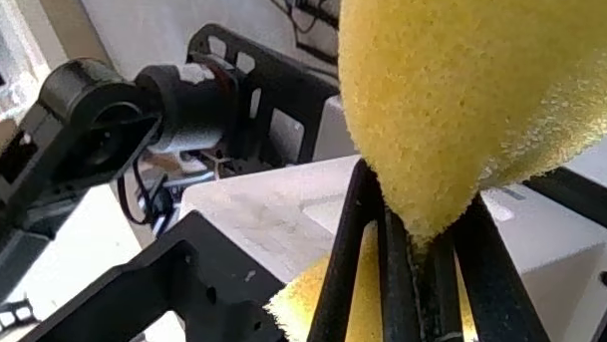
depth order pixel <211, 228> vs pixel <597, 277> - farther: pixel <597, 277>
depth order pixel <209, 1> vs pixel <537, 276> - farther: pixel <209, 1>
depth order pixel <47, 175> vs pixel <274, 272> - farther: pixel <47, 175>
